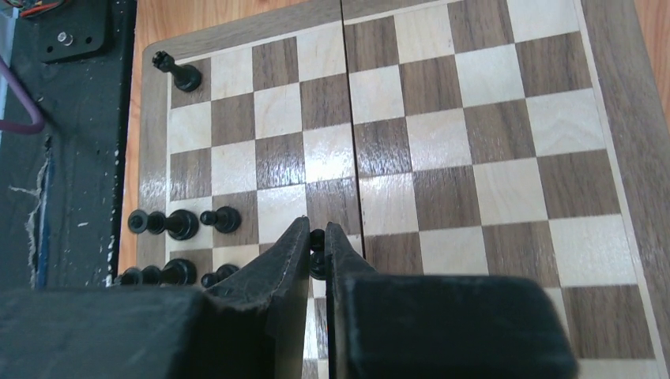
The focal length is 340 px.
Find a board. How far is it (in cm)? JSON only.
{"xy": [400, 121], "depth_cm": 18.2}
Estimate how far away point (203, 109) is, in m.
0.215
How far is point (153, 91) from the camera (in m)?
0.228
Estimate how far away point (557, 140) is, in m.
0.162
